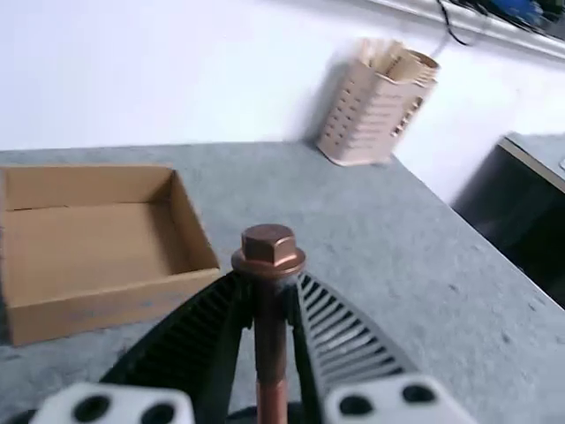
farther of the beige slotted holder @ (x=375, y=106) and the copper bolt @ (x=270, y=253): beige slotted holder
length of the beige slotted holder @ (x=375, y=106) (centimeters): 21.8
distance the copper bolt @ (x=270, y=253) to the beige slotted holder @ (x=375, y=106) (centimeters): 57.5
